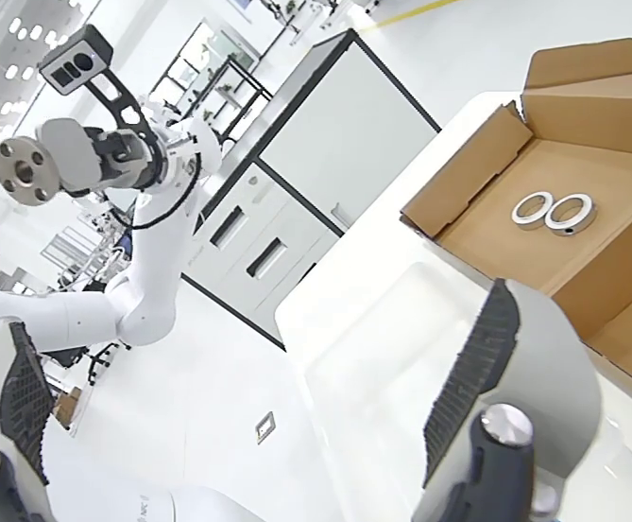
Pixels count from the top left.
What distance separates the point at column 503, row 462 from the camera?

Somewhere near 0.07 m.

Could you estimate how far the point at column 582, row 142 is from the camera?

Roughly 0.60 m.

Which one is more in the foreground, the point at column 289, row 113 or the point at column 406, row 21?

I'd say the point at column 289, row 113.

